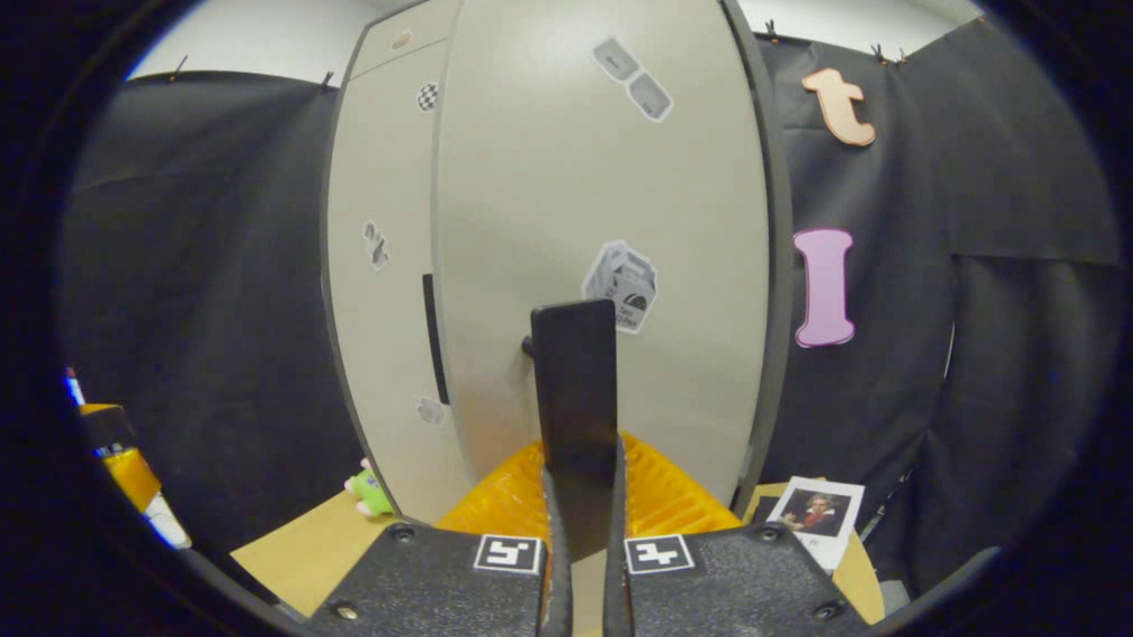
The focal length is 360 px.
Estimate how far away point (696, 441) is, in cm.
15.3
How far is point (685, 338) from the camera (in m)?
0.15
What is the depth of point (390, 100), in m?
0.16
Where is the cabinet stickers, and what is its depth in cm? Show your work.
Location: (625, 285)
Opposite edges: (589, 270), (654, 302)
Apparent size = √((654 - 589)² + (302 - 270)²) = 72 px
True size ≈ 3.2 cm
Depth = focal length × true size / apparent size = 360 × 3.2 / 72 = 16.0 cm
